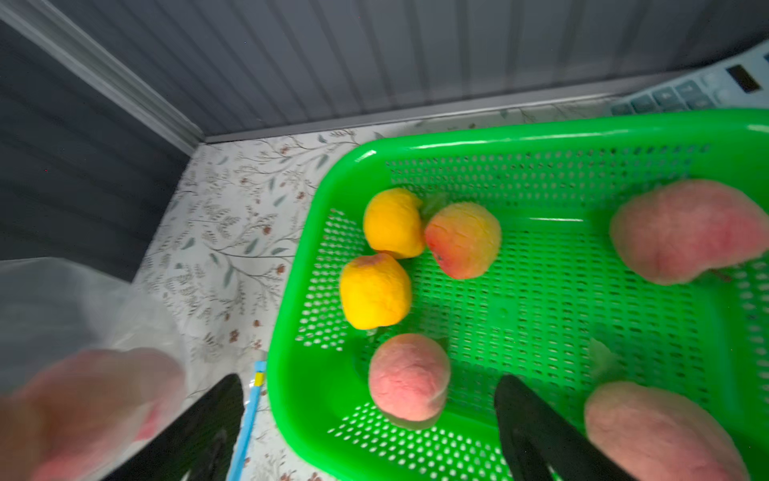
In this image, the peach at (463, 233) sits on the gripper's right.
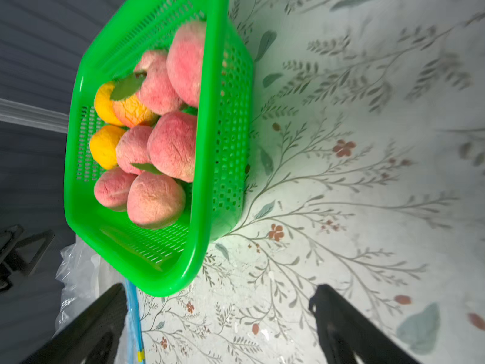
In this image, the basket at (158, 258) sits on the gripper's left.
